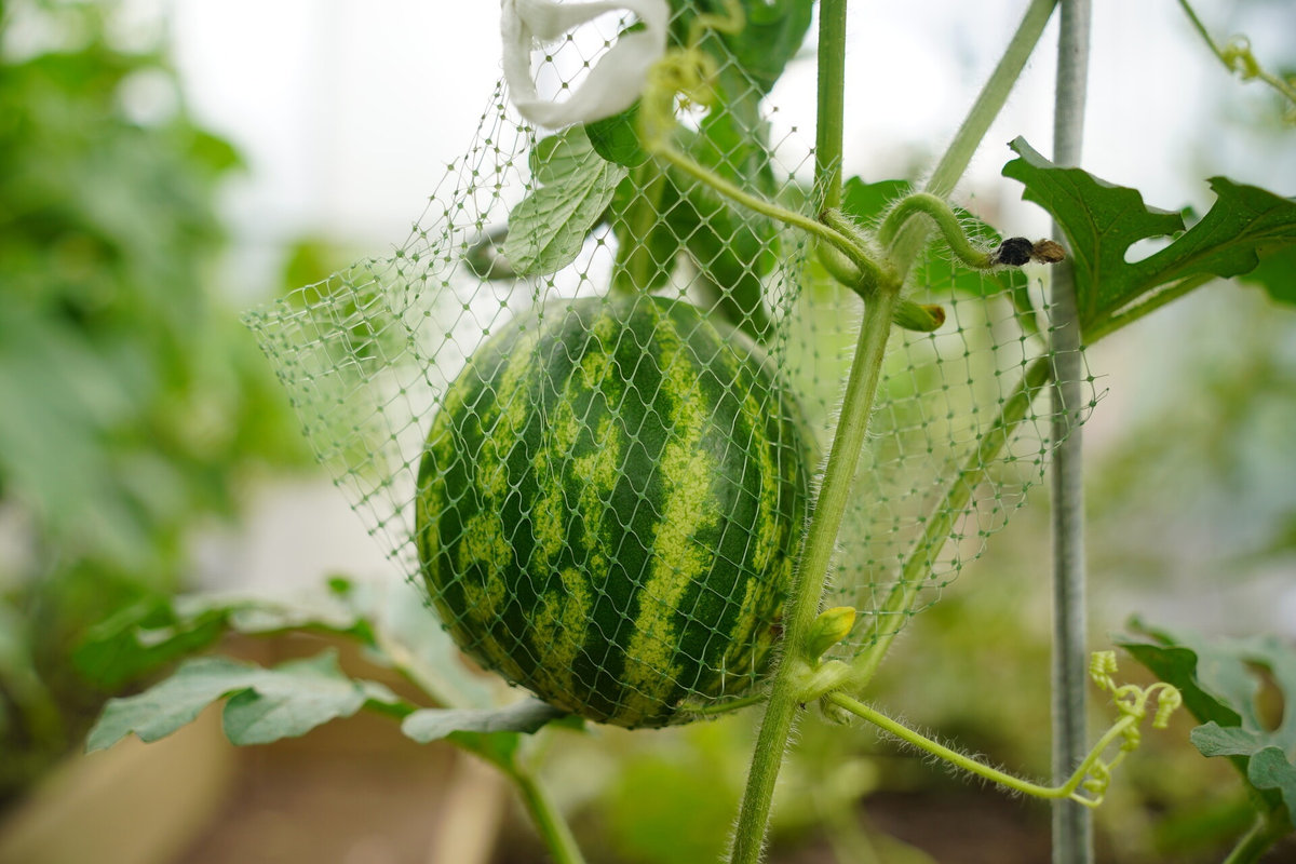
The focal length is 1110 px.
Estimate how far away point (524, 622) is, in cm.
35.8
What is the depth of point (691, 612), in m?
0.353
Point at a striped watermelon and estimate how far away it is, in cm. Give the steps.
Pixel: (615, 505)
Edges: (615, 299), (618, 723)
Span in pixels = √((618 - 615)² + (723 - 299)²) = 424 px
Physical span ≈ 13.8 cm
Distance from the camera = focal length · physical span / span in pixels = 1110 · 13.8 / 424 = 36.1 cm
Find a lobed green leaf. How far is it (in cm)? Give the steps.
Pixel: (246, 703)
Edges: (98, 719), (409, 706)
Span in pixels = √((409 - 98)² + (719 - 706)²) = 311 px
Physical span ≈ 11.5 cm
Distance from the camera = focal length · physical span / span in pixels = 1110 · 11.5 / 311 = 41.0 cm
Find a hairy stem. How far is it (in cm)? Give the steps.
Pixel: (945, 521)
Edges: (851, 684), (1043, 358)
Span in pixels = √((1043 - 851)² + (684 - 358)²) = 378 px
Physical span ≈ 12.9 cm
Distance from the camera = focal length · physical span / span in pixels = 1110 · 12.9 / 378 = 37.9 cm
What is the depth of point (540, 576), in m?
0.353
